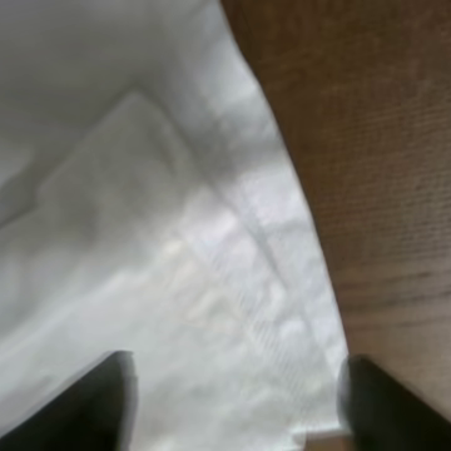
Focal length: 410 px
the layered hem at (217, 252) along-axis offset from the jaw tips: 0.070m
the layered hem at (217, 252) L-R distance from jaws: left: 0.008m
